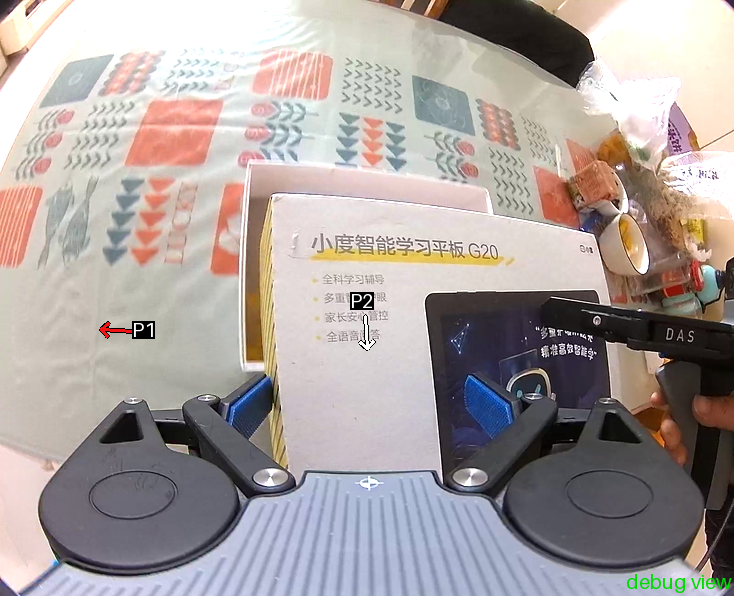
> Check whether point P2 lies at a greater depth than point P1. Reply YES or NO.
NO
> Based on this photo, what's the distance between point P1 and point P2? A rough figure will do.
29 centimeters
